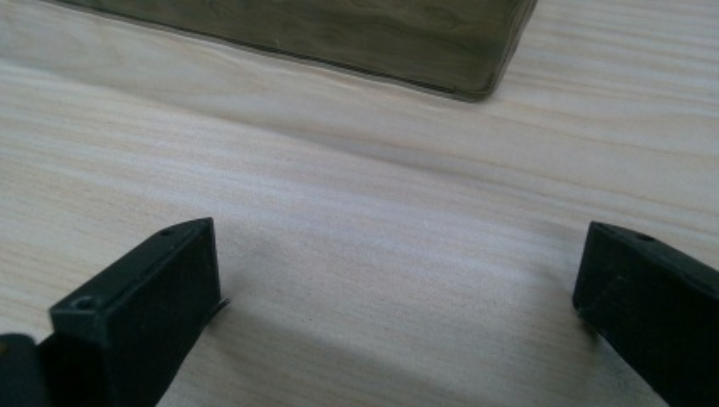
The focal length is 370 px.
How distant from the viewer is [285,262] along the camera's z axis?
0.103 metres

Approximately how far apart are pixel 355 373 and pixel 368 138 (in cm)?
7.0

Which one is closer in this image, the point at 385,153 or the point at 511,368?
the point at 511,368

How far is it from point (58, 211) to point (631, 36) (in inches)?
8.23

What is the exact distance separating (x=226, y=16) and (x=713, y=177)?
16.7cm

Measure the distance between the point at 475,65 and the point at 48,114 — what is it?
0.144m

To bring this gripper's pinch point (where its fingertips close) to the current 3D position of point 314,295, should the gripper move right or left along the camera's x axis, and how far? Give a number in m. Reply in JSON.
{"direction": "left", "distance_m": 0.021}

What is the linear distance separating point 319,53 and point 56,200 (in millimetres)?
96

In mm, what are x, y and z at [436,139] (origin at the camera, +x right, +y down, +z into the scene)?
(26, -21, 120)

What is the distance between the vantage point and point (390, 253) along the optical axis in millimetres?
104

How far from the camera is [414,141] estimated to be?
0.394 feet

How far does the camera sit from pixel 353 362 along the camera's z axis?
92mm

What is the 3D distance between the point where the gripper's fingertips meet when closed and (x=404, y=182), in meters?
0.016

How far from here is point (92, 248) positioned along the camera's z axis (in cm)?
10.4

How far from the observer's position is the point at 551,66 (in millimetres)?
134

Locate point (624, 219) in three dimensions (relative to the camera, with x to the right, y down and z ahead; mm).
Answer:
(79, 4, 108)

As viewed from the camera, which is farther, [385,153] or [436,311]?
[385,153]

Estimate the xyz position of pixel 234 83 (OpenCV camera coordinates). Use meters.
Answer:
(-0.044, -0.043, 0.130)

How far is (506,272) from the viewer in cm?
10.2

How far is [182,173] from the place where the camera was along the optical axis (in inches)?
4.52

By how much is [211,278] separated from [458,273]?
64mm

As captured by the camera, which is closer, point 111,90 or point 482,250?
point 482,250

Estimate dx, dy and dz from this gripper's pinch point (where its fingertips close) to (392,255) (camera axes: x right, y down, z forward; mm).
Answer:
(1, 6, -9)

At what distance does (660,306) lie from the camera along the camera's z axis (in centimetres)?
6.4

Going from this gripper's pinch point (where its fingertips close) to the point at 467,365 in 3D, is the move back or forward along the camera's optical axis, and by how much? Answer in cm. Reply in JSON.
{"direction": "back", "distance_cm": 2.1}
